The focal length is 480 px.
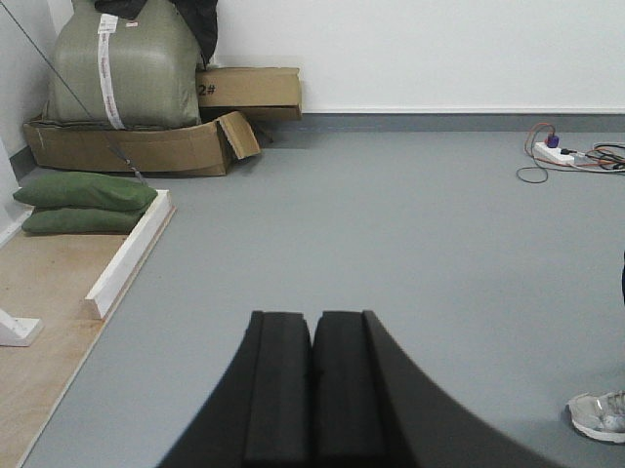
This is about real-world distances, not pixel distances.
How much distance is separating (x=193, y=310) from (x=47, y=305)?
44.2 centimetres

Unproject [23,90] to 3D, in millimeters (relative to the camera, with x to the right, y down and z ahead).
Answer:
(-1337, -598, 2279)

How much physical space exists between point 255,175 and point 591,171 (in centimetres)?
151.3

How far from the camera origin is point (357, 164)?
2.312 meters

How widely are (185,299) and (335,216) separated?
2.238 ft

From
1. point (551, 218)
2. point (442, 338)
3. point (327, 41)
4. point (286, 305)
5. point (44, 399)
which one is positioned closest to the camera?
point (44, 399)

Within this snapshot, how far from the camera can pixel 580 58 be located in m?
2.382

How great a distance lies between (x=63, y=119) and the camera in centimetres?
204.9

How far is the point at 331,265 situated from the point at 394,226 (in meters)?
0.340

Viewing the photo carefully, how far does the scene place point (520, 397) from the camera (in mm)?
1177

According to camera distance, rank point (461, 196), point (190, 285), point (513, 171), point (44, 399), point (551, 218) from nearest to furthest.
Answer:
1. point (44, 399)
2. point (190, 285)
3. point (551, 218)
4. point (461, 196)
5. point (513, 171)

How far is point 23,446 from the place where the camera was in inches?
42.44

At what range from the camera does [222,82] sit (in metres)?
2.315

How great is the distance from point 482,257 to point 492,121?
118.7 cm

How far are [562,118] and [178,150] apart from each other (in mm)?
1939

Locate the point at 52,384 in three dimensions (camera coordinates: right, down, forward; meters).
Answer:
(-0.647, 0.417, 1.223)

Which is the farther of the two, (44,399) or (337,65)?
(337,65)

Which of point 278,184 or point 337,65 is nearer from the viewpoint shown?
point 278,184

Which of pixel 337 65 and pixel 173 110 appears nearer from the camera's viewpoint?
pixel 173 110

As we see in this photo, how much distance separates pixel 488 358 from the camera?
50.51 inches

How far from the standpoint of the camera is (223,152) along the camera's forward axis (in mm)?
2216

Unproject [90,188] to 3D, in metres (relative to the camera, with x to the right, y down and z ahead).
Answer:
(-0.791, -0.106, 1.748)

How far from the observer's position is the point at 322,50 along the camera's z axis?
2.453 metres
